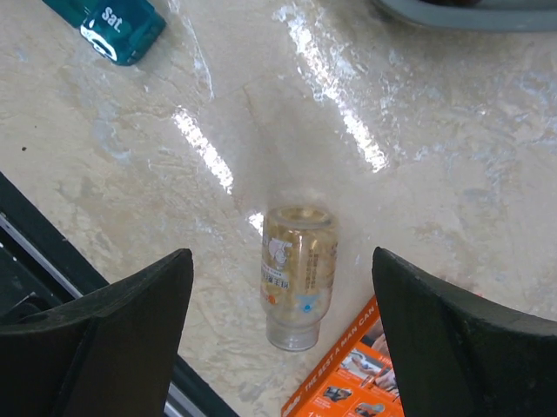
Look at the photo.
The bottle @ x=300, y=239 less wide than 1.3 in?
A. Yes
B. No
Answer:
B.
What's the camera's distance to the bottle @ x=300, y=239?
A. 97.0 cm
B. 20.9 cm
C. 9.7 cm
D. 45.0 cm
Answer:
B.
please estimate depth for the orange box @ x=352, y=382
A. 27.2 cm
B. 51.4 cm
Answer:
A.
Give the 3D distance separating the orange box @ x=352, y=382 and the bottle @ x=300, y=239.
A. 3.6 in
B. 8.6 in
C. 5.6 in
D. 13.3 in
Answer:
C.
